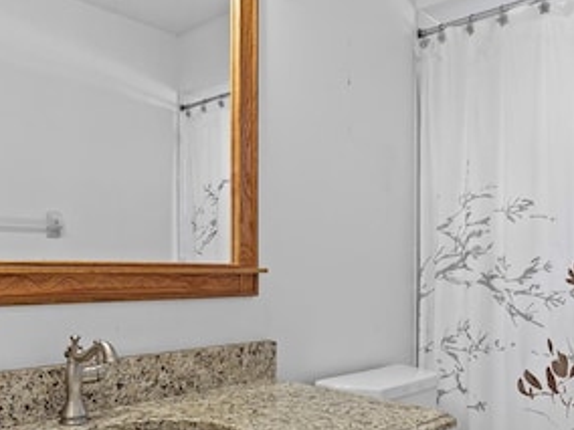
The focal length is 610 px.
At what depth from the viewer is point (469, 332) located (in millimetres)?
2125

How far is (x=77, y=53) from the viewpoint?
1.35m

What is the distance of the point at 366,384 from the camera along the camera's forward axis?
1773mm

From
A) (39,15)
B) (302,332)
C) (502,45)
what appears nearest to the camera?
(39,15)

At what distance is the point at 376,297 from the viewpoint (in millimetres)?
2078

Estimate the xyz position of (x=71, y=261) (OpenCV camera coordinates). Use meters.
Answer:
(-0.45, 0.10, 1.26)

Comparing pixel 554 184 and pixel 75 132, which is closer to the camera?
pixel 75 132

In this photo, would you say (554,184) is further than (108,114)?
Yes

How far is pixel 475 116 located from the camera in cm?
220

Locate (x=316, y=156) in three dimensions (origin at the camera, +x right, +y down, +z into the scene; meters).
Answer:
(0.09, -0.17, 1.88)

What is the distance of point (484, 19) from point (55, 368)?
1826 mm

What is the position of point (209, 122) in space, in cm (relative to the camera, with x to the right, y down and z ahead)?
(-20, -23, 158)

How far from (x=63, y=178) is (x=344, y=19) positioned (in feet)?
3.74

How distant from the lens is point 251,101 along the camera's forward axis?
5.44 feet

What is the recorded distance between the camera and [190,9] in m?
1.57

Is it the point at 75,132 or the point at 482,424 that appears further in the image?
the point at 482,424

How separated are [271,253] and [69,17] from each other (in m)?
0.77

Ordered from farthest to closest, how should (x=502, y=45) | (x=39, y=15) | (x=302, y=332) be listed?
1. (x=502, y=45)
2. (x=302, y=332)
3. (x=39, y=15)

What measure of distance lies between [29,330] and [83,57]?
599 millimetres

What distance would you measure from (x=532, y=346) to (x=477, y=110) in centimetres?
84

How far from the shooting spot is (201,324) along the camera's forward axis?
150 cm

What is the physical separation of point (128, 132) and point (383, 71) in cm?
109

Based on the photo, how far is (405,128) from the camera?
2.29 meters
